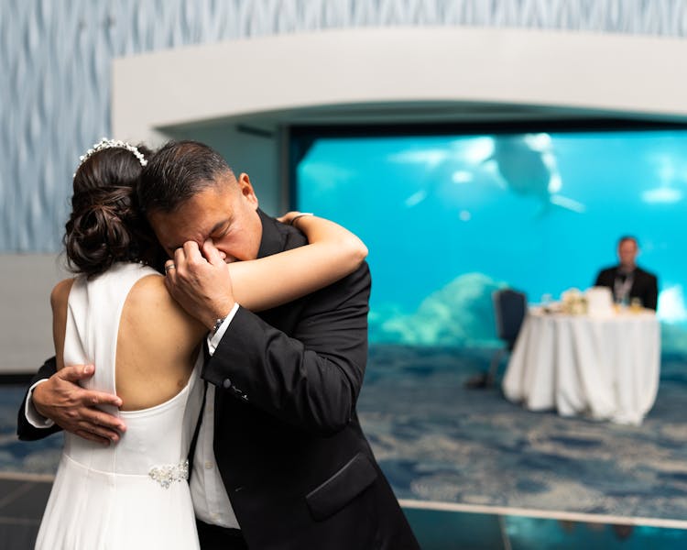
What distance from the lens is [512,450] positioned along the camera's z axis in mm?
4930

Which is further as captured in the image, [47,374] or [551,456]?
[551,456]

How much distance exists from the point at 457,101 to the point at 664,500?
3742mm

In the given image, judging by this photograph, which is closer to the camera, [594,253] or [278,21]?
[278,21]

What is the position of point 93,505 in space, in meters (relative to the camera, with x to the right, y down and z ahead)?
(-0.43, 0.40, 1.23)

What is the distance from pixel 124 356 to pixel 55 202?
6.32m

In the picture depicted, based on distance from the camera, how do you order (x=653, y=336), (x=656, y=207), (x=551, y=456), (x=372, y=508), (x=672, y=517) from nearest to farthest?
(x=372, y=508), (x=672, y=517), (x=551, y=456), (x=653, y=336), (x=656, y=207)

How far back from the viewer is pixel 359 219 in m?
10.8

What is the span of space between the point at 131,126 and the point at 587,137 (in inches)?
254

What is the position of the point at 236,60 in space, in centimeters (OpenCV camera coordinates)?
(-97, -195, 652)

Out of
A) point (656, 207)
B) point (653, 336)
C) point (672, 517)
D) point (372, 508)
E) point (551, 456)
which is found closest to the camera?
point (372, 508)

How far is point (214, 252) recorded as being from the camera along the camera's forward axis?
120 centimetres

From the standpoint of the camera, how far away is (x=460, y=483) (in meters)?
4.24

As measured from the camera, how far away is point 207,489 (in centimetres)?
136

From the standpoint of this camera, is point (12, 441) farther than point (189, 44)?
No

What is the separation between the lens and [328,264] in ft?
4.23

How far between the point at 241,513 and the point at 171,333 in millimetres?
359

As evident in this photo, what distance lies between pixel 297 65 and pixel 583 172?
5372 millimetres

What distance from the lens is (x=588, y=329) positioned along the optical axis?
5.80m

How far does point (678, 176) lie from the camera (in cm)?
989

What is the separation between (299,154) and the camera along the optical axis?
10.9 metres

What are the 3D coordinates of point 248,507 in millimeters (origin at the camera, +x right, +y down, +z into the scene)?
(-171, 419, 1287)

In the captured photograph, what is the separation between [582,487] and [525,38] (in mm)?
3852
